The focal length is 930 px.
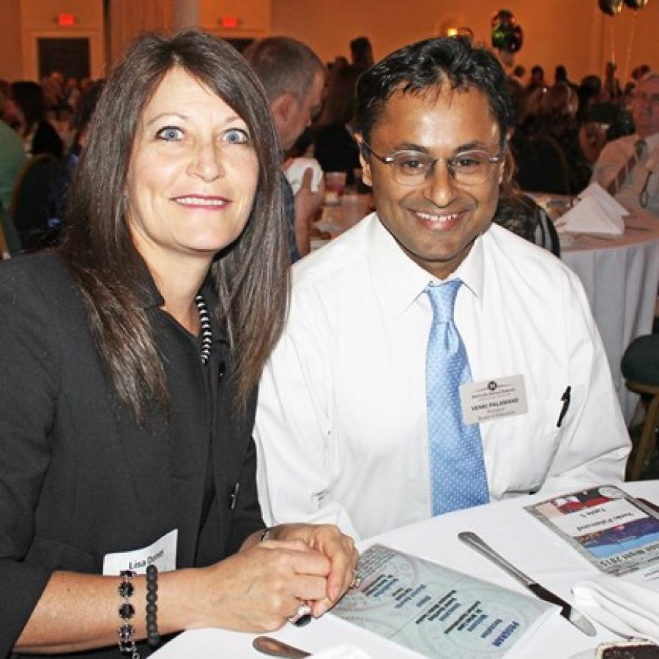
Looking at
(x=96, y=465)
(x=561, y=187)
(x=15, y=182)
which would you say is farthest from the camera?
(x=561, y=187)

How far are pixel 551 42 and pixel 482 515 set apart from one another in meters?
18.9

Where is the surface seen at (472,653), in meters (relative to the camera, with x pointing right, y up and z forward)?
(0.18, -0.40, 1.16)

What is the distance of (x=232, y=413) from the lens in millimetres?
1682

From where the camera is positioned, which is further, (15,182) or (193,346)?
(15,182)

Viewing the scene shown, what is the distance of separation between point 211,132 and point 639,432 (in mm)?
3526

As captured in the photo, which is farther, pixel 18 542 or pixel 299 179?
pixel 299 179

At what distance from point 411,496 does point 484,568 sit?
1.89 feet

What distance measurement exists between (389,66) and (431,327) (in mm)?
532

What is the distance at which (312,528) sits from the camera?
149cm

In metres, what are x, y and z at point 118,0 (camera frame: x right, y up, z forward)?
(-3.11, 4.87, 13.81)

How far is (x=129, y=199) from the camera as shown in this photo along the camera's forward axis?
61.0 inches

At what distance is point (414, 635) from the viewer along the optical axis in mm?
1196

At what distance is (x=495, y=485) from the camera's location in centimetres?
196

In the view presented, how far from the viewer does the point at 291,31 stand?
18.1 m

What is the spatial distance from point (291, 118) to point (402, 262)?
7.53 ft

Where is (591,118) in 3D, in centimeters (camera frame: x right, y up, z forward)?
(293, 236, 1047)

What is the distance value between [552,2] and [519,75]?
7.00 feet

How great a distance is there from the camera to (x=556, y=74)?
42.7 ft

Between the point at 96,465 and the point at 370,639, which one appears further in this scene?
the point at 96,465

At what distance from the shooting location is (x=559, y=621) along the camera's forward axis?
124cm

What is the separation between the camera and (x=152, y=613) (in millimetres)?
1276

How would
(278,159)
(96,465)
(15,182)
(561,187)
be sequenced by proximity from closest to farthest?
(96,465) < (278,159) < (15,182) < (561,187)
